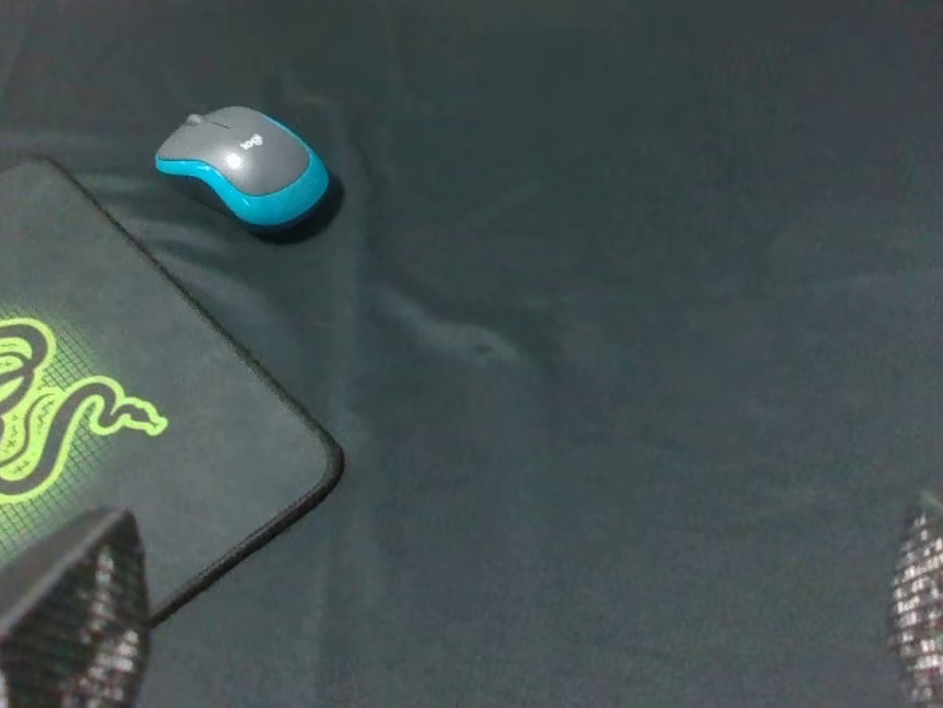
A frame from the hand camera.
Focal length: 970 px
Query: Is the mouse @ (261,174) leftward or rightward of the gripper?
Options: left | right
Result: left
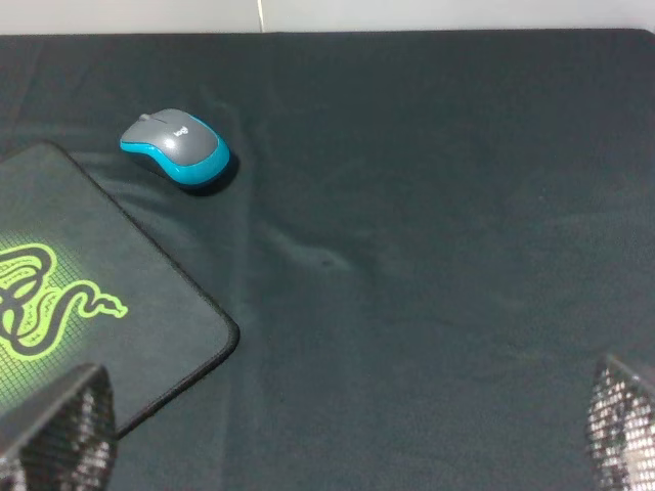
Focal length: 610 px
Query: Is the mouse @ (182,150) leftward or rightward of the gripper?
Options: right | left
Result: left
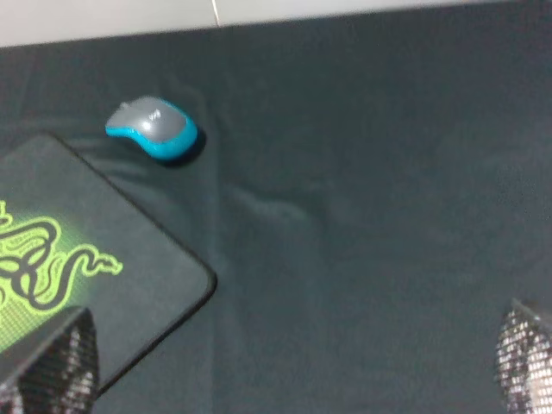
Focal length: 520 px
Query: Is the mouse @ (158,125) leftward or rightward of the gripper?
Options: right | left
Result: left
